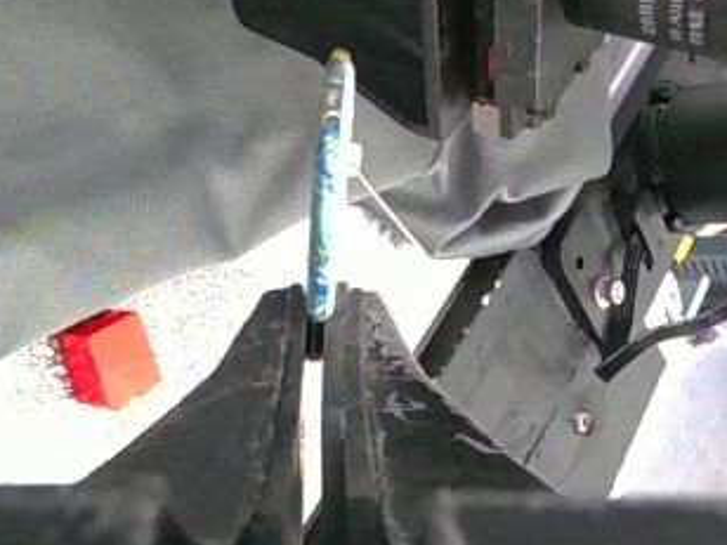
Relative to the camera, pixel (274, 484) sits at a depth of 3.1 in.
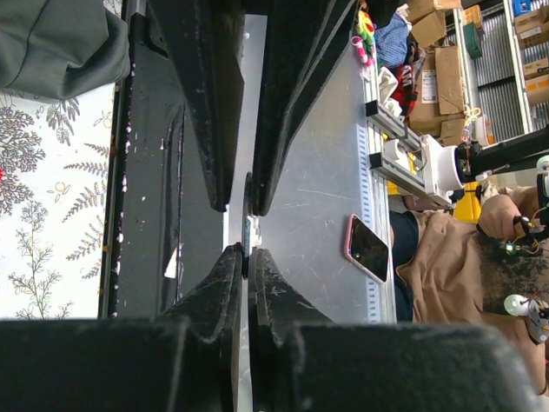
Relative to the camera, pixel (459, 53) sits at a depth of 53.7 in.
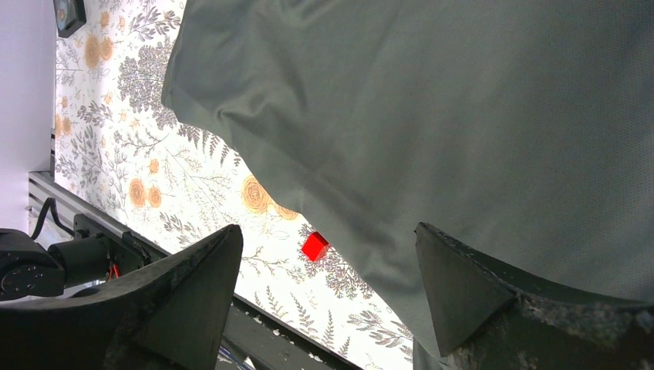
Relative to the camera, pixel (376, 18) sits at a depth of 9.7 in.
